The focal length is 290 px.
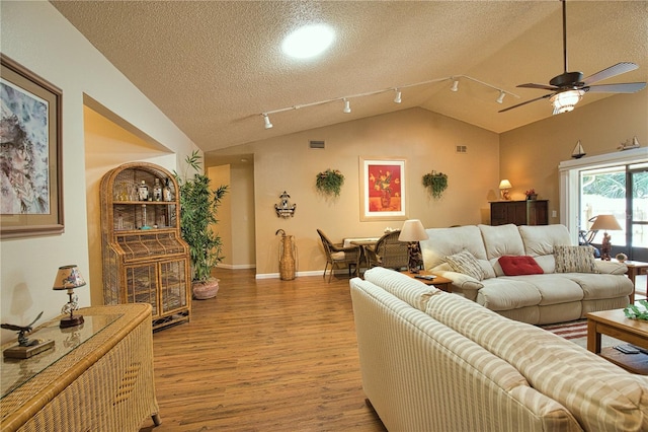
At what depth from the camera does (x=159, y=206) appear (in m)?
3.74

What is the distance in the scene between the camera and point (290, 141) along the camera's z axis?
6.03m

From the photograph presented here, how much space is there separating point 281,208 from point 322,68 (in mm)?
3108

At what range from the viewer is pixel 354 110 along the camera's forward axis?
559cm

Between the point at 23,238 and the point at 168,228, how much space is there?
2.27 metres

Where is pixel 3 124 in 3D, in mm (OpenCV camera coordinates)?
(-1405, -402, 1276)

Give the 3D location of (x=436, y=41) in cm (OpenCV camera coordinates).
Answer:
(137, -213, 354)

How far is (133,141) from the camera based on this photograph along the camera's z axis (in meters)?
3.53

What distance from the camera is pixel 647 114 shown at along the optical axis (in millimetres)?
4254

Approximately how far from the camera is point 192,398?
6.75 ft

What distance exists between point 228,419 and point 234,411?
8 cm

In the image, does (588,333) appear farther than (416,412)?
Yes

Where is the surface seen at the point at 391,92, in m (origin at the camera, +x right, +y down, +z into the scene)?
(1.20, -2.19, 5.17)

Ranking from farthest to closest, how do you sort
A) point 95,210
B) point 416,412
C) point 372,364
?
point 95,210 > point 372,364 > point 416,412

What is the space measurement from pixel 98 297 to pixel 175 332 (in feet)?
3.11

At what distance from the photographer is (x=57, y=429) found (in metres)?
0.95

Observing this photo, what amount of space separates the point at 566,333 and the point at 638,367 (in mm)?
983

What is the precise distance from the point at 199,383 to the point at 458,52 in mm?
4859

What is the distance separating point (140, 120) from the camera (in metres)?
2.83

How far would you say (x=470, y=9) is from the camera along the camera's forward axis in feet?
10.0

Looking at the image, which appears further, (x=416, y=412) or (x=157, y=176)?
(x=157, y=176)

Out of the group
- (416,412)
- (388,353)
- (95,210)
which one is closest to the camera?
(416,412)

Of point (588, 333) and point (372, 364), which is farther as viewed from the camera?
point (588, 333)
